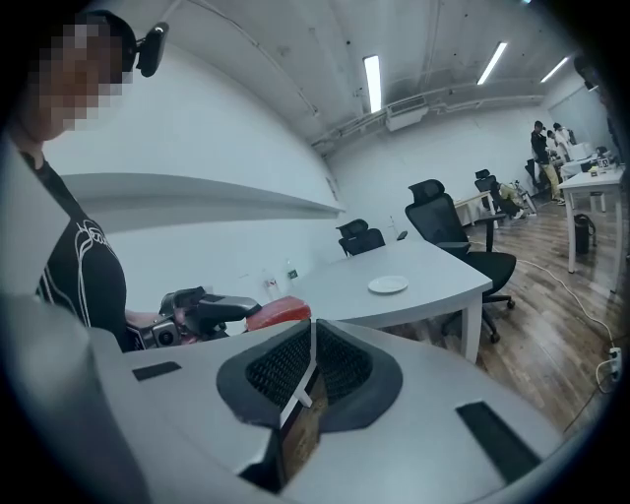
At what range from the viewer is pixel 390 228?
3.31m

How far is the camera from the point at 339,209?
2.94 meters

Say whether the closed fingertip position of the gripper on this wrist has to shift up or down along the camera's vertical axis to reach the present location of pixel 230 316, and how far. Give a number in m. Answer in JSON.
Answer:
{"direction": "down", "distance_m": 0.023}

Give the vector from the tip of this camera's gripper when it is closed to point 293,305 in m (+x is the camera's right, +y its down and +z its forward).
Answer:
(-0.013, 0.003, 0.035)

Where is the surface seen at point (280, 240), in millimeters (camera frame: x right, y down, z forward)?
(-286, -73, 1236)

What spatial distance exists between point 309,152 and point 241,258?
266.6 centimetres

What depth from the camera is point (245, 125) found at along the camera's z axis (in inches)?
41.02

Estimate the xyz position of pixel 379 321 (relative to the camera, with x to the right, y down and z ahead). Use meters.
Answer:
(0.201, 0.221, 0.410)

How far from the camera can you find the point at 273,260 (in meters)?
1.09

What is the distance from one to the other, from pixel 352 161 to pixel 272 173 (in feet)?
10.13

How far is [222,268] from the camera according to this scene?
28.52 inches

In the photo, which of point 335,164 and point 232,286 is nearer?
point 232,286

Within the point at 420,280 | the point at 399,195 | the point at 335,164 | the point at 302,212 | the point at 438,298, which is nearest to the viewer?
the point at 438,298

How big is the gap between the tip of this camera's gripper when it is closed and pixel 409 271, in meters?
0.63

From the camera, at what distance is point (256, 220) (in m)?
1.07

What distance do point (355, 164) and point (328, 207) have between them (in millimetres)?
1969

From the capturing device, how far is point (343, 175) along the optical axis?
3613mm

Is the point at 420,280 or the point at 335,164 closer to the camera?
the point at 420,280

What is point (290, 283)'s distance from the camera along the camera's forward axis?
115.6 cm

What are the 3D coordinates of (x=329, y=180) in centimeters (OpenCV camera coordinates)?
(33.8, -152.4, 312.1)

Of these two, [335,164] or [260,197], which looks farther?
[335,164]

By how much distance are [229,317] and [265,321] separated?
0.06 meters

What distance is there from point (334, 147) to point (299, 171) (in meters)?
2.50

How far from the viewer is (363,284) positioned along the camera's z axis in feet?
2.15

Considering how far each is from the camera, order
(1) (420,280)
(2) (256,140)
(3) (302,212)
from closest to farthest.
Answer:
1. (1) (420,280)
2. (2) (256,140)
3. (3) (302,212)

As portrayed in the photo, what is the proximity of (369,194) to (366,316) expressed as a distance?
3.58 m

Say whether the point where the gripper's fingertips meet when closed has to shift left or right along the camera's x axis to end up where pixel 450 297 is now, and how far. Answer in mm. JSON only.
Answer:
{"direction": "right", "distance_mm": 374}
